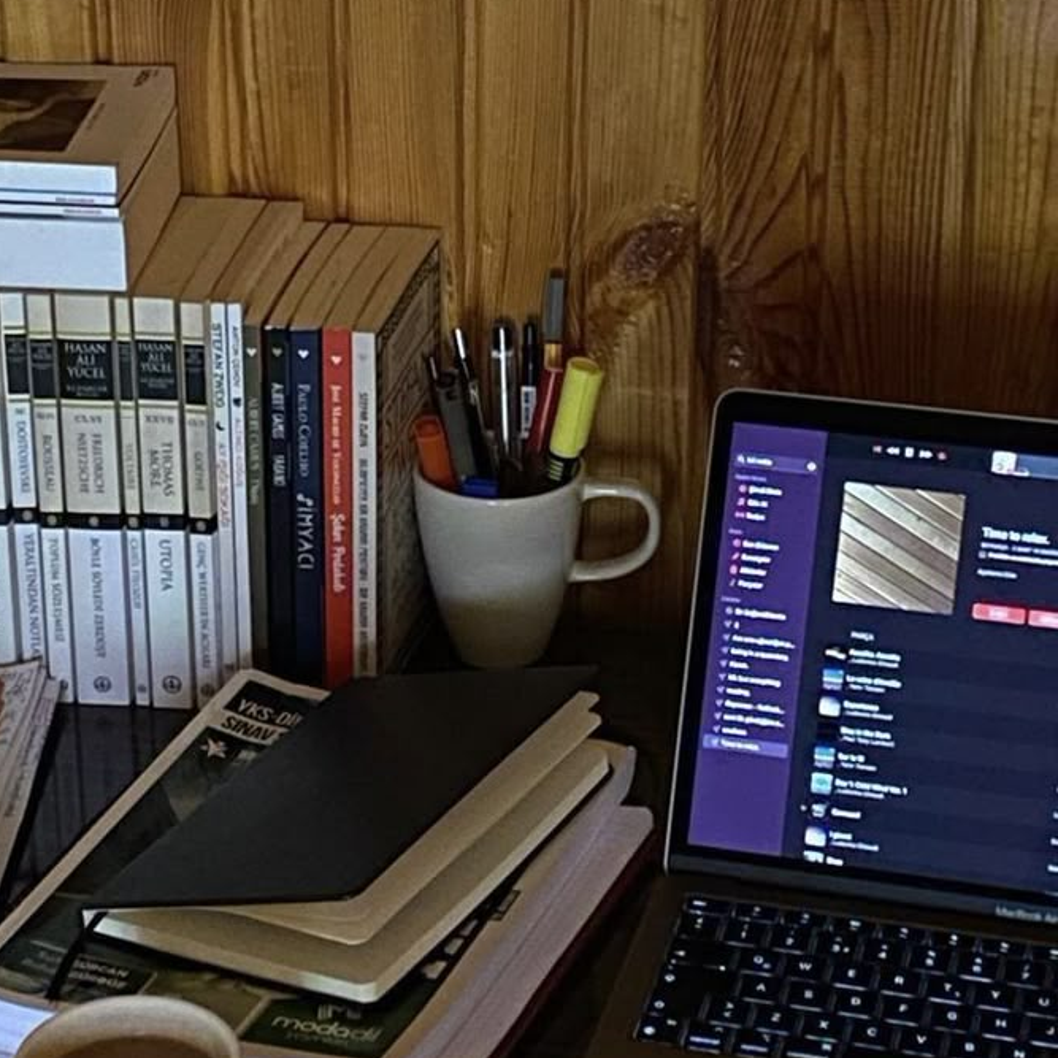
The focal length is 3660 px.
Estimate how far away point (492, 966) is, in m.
1.565
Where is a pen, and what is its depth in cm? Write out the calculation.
Pixel: (473, 406)
Opposite edges: (456, 329), (489, 476)
Apparent span = √((489 − 456)² + (476 − 329)²) = 151 px
Physical span ≈ 7.4 cm
Depth = focal length × physical span ÷ apparent span = 3660 × 7.4 ÷ 151 = 179.4 cm
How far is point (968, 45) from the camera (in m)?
1.751
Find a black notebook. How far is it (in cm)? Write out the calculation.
Pixel: (349, 790)
Opposite edges: (107, 909), (582, 667)
Apparent span = √((582 − 107)² + (909 − 667)²) = 533 px
Physical span ≈ 23.5 cm
Depth = focal length × physical span ÷ apparent span = 3660 × 23.5 ÷ 533 = 161.4 cm
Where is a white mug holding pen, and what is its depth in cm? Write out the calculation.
Pixel: (522, 538)
Opposite edges: (462, 659), (601, 373)
Apparent span = √((601 − 462)² + (659 − 373)²) = 318 px
Physical span ≈ 15.6 cm
Depth = focal length × physical span ÷ apparent span = 3660 × 15.6 ÷ 318 = 179.5 cm
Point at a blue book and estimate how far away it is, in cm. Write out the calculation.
Pixel: (305, 503)
Opposite edges: (305, 329), (311, 684)
Apparent span = √((311 − 305)² + (684 − 329)²) = 355 px
Physical span ≈ 17.1 cm
Depth = focal length × physical span ÷ apparent span = 3660 × 17.1 ÷ 355 = 176.3 cm
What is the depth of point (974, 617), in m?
1.600
